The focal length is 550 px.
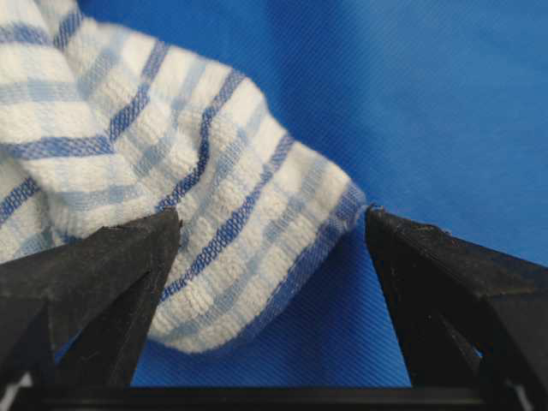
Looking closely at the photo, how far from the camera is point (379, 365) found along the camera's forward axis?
6.83 inches

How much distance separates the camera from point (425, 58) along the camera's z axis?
0.185 meters

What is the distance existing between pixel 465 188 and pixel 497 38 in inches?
2.16

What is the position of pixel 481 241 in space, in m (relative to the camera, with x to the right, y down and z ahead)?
(0.071, 0.013, 0.178)

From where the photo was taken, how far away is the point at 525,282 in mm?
97

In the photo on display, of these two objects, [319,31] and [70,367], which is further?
[319,31]

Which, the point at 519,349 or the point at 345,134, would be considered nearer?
the point at 519,349

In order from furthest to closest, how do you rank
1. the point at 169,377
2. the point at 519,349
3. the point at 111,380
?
the point at 169,377 > the point at 111,380 > the point at 519,349

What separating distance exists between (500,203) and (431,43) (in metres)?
0.059

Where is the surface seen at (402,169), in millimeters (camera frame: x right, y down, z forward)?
(46, -11, 181)

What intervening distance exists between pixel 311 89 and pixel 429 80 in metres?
0.040

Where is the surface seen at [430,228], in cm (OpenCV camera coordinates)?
(4.2, 0.7, 13.8)

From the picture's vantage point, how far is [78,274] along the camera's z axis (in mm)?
104

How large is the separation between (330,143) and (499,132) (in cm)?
5.7

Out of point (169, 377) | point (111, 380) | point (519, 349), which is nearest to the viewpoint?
point (519, 349)

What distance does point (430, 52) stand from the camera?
0.609ft

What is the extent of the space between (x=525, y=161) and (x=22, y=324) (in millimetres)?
160

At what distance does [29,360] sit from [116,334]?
0.141ft

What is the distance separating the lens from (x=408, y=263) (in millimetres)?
126

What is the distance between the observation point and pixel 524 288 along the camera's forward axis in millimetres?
94

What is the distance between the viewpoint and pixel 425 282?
0.379 feet

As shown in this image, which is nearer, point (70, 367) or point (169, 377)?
point (70, 367)

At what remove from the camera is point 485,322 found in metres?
0.089
